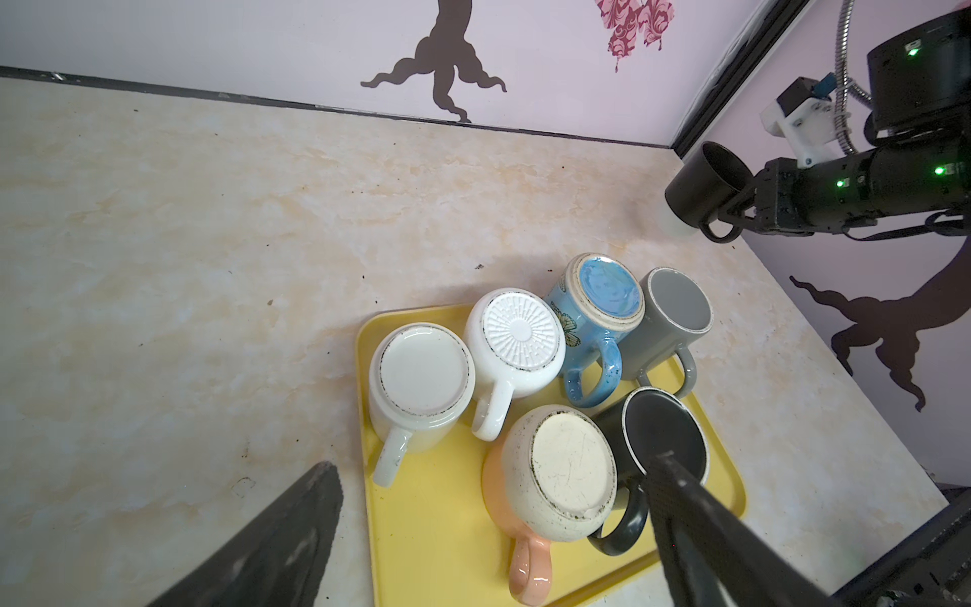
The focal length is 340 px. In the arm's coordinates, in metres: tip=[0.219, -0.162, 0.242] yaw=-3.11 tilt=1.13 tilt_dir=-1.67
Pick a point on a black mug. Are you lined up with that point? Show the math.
Black mug: at (649, 426)
Going straight down, the gripper lands at: (413, 539)
Gap right in the picture ≈ 0.175 m
Gap up in the picture ≈ 0.066 m
Picture right, in the arm's axes = (cos(yaw), sin(yaw)) = (cos(-3.11), sin(-3.11)) = (-1.000, -0.032)
Picture up, in the arm's axes = (-sin(yaw), cos(yaw)) = (0.032, -1.000)
Move = gap right × picture right + gap up × picture up = 0.175 × (-1.000, -0.032) + 0.066 × (0.032, -1.000) = (-0.173, -0.072) m
New position = tip + move = (0.219, -0.162) + (-0.173, -0.072) = (0.046, -0.234) m
Distance to move = √((-0.173)² + (-0.072)²) = 0.187 m
Lined up (within 0.02 m)? 0.187 ≥ 0.02, so no
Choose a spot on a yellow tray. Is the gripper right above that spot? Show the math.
Yellow tray: at (440, 549)
Going straight down, the gripper lands at: (413, 539)
Gap right in the picture ≈ 0.023 m
Gap up in the picture ≈ -0.006 m
Picture right, in the arm's axes = (cos(yaw), sin(yaw)) = (cos(-3.11), sin(-3.11)) = (-1.000, -0.032)
Picture up, in the arm's axes = (-sin(yaw), cos(yaw)) = (0.032, -1.000)
Move = gap right × picture right + gap up × picture up = 0.023 × (-1.000, -0.032) + (-0.006) × (0.032, -1.000) = (-0.023, 0.005) m
New position = tip + move = (0.219, -0.162) + (-0.023, 0.005) = (0.196, -0.157) m
Distance to move = √((-0.023)² + 0.005²) = 0.024 m
Lined up (within 0.02 m)? 0.024 ≥ 0.02, so no
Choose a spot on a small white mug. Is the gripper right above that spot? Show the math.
Small white mug: at (514, 338)
Going straight down, the gripper lands at: (413, 539)
Gap right in the picture ≈ 0.063 m
Gap up in the picture ≈ 0.131 m
Picture right, in the arm's axes = (cos(yaw), sin(yaw)) = (cos(-3.11), sin(-3.11)) = (-1.000, -0.032)
Picture up, in the arm's axes = (-sin(yaw), cos(yaw)) = (0.032, -1.000)
Move = gap right × picture right + gap up × picture up = 0.063 × (-1.000, -0.032) + 0.131 × (0.032, -1.000) = (-0.059, -0.133) m
New position = tip + move = (0.219, -0.162) + (-0.059, -0.133) = (0.160, -0.295) m
Distance to move = √((-0.059)² + (-0.133)²) = 0.145 m
Lined up (within 0.02 m)? 0.145 ≥ 0.02, so no
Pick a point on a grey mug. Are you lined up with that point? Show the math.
Grey mug: at (675, 321)
Going straight down, the gripper lands at: (413, 539)
Gap right in the picture ≈ 0.218 m
Gap up in the picture ≈ 0.154 m
Picture right, in the arm's axes = (cos(yaw), sin(yaw)) = (cos(-3.11), sin(-3.11)) = (-1.000, -0.032)
Picture up, in the arm's axes = (-sin(yaw), cos(yaw)) = (0.032, -1.000)
Move = gap right × picture right + gap up × picture up = 0.218 × (-1.000, -0.032) + 0.154 × (0.032, -1.000) = (-0.213, -0.161) m
New position = tip + move = (0.219, -0.162) + (-0.213, -0.161) = (0.006, -0.323) m
Distance to move = √((-0.213)² + (-0.161)²) = 0.267 m
Lined up (within 0.02 m)? 0.267 ≥ 0.02, so no
